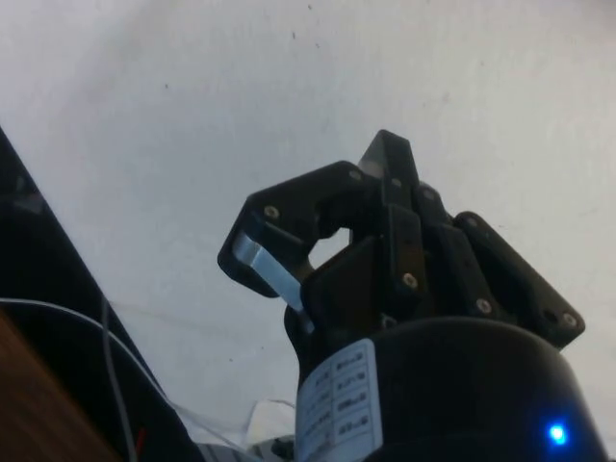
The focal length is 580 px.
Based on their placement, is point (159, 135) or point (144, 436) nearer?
point (159, 135)

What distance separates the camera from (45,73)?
48.3cm

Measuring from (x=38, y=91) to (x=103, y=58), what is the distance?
7.3 cm

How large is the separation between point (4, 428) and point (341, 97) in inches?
35.15

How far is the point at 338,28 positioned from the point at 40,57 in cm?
24.0

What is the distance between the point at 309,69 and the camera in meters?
0.456

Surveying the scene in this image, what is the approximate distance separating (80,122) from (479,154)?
0.345 m

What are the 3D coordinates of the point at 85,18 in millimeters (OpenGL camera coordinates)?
(-169, 168, -446)

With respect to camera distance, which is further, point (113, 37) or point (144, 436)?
point (144, 436)

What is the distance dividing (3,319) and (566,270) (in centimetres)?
71.4

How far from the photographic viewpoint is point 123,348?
83.1 cm

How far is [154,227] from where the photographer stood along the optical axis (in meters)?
0.599

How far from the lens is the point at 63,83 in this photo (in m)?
0.488

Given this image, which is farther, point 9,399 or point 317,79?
point 9,399

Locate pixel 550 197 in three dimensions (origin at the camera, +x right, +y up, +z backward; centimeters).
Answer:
(21.3, 3.9, -52.2)

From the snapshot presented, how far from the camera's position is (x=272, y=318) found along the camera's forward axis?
2.265 feet

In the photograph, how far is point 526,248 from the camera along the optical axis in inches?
22.37

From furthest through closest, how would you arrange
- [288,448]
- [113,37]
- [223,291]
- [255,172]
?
[288,448], [223,291], [255,172], [113,37]

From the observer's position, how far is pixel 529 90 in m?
0.450

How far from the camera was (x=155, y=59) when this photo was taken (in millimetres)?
463

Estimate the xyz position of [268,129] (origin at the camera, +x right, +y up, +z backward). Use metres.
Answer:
(-0.036, 0.096, -0.499)

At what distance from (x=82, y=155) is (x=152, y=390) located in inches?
17.33

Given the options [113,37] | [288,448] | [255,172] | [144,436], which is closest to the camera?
[113,37]
